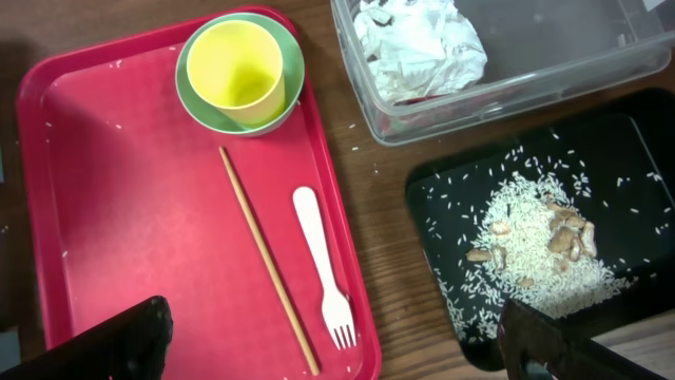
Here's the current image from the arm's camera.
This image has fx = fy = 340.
- Wrist image vertical direction from the gripper axis for the white plastic fork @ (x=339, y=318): down
- Image vertical correction to aim the fingers at the thin wooden chopstick: down
- L/R of the thin wooden chopstick w.r.t. gripper: left
- the yellow-green cup left-right relation to gripper: left
- gripper advance to level with the red serving tray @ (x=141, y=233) (inches): 8.6
